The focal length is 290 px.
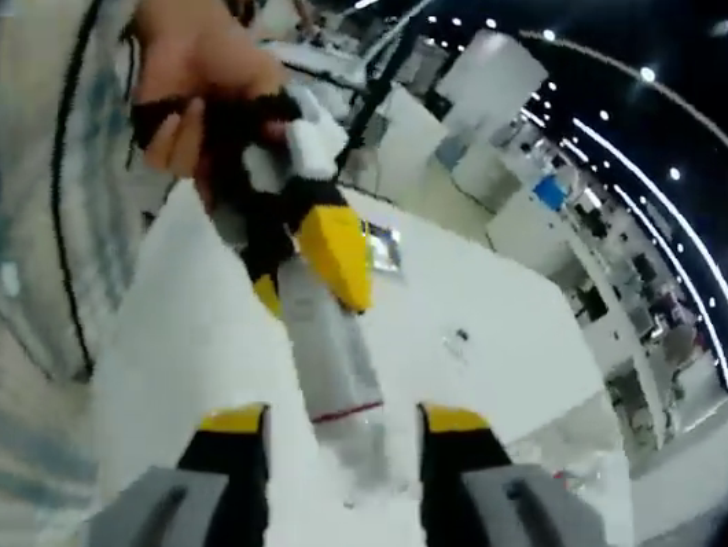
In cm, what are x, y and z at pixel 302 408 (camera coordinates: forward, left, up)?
(24.2, 5.5, -12.6)

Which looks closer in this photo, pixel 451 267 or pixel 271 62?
pixel 271 62

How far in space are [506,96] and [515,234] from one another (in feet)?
7.746

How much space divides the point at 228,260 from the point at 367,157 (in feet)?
6.071

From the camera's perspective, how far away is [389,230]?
0.512 meters

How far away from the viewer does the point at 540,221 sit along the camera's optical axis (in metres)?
2.306

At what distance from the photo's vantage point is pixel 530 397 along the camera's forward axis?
415mm

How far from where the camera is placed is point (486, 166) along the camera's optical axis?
3252mm

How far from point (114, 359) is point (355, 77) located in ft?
1.908

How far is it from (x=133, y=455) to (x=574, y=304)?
360.9 cm

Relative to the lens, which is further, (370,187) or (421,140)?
(370,187)

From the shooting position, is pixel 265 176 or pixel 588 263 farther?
pixel 588 263

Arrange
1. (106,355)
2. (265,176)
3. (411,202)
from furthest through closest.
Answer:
(411,202), (106,355), (265,176)

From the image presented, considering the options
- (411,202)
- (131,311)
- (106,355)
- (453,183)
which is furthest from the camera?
(453,183)

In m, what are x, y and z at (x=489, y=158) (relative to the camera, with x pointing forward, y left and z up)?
(3.184, -1.602, 1.440)

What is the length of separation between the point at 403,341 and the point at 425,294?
0.364 feet

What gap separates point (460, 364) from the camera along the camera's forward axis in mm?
383

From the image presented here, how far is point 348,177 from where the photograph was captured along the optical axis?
2125mm

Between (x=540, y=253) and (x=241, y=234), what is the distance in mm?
2712

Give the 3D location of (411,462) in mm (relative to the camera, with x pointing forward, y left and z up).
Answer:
(251, -53, -196)

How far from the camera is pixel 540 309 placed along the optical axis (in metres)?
0.672

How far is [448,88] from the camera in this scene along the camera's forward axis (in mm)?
3527

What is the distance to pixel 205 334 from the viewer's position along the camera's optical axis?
23.7 cm
